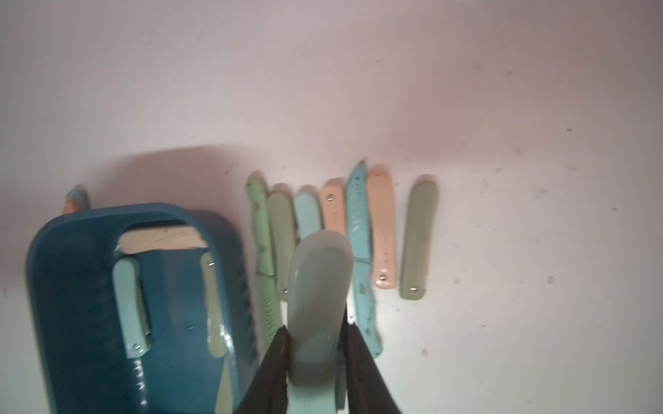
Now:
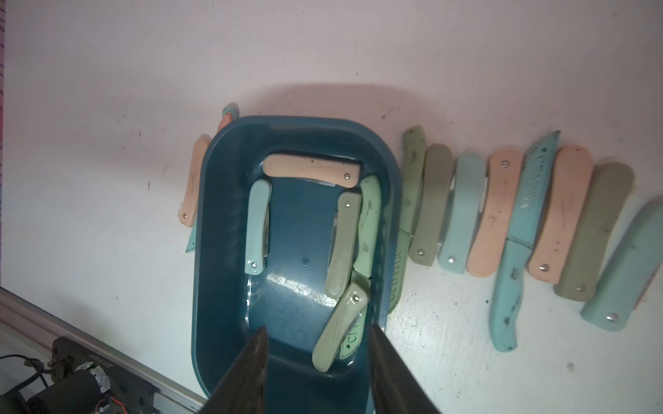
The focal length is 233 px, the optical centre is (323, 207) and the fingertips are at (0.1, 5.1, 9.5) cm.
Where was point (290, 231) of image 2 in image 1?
[167, 302]
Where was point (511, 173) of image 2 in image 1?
[337, 204]
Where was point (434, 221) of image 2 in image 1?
[288, 261]
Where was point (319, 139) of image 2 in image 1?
[156, 215]
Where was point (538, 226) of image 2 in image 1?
[370, 243]
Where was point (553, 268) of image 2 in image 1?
[388, 276]
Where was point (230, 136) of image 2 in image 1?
[58, 233]
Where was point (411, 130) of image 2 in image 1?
[248, 183]
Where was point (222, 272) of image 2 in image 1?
[94, 369]
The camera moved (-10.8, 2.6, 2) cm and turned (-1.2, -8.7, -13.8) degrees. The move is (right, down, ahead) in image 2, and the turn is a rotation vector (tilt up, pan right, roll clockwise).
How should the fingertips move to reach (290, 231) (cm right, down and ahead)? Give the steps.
In image 1: (167, 302)
Lens distortion: small
Without the rotation = (167, 302) rotated by (1.2, 8.7, 13.8) degrees = (199, 256)
Disparity in x = 199 - 290 = -91 px
Pixels from centre = 199 - 323 = -124 px
Depth = (focal length * move right - pixels from centre * move ahead) / disparity = (233 * (-10.8) - (-124) * 2) / (-91) = (-2516.4 - (-248)) / (-91) = -2268.4 / (-91) = 24.9 cm
Right of the camera = (x - centre x) * depth / focal length = (290 - 323) * 24.9 / 233 = -3.5 cm
Down from the camera = (y - centre y) * depth / focal length = (231 - 207) * 24.9 / 233 = 2.6 cm
From the fingertips = (right, down, depth) - fingertips = (-3.5, 2.6, 24.9) - (0.1, 5.1, 9.5) = (-3.6, -2.5, 15.4) cm
Would the fingertips close on that exact spot? no
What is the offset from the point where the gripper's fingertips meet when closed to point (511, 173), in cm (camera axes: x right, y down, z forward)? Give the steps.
In image 1: (337, 204)
Lens distortion: small
Without the rotation = (337, 204) rotated by (1.2, 8.7, 13.8) degrees = (374, 207)
Disparity in x = 374 - 511 = -137 px
Pixels from centre = 374 - 323 = 51 px
Depth = (focal length * move right - pixels from centre * move ahead) / disparity = (233 * (-10.8) - 51 * 2) / (-137) = (-2516.4 - 102) / (-137) = -2618.4 / (-137) = 19.1 cm
Right of the camera: about 15.5 cm
Down from the camera: about -2.6 cm
From the fingertips = (right, down, depth) - fingertips = (15.5, -2.6, 19.1) - (0.1, 5.1, 9.5) = (15.4, -7.7, 9.6) cm
Would the fingertips close on that exact spot? no
